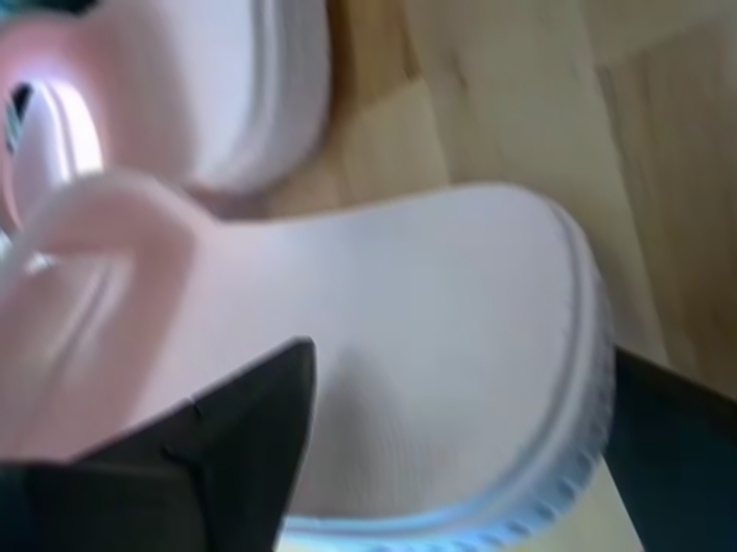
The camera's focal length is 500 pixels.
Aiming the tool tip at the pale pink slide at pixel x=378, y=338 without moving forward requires 18 mm left and 5 mm up.
